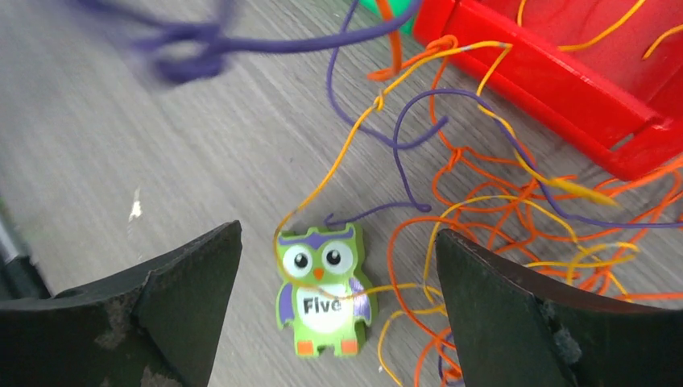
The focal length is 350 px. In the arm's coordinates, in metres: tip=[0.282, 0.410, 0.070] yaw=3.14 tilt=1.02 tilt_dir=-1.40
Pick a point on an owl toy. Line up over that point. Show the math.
Owl toy: at (320, 255)
Going straight down, the gripper lands at: (356, 234)
Offset right in the picture ≈ -0.020 m
Offset up in the picture ≈ -0.012 m
Picture right, in the arm's axes = (cos(yaw), sin(yaw)) = (cos(3.14), sin(3.14)) = (-1.000, 0.002)
Picture up, in the arm's axes = (-sin(yaw), cos(yaw)) = (-0.002, -1.000)
Move = offset right × picture right + offset up × picture up = -0.020 × (-1.000, 0.002) + (-0.012) × (-0.002, -1.000) = (0.020, 0.012) m
Goal = tip + move = (0.282, 0.410) + (0.020, 0.012) = (0.302, 0.422) m
Length of the move = √(0.020² + 0.012²) = 0.023 m
Lined up already (within 0.02 m)? 0.023 ≥ 0.02, so no
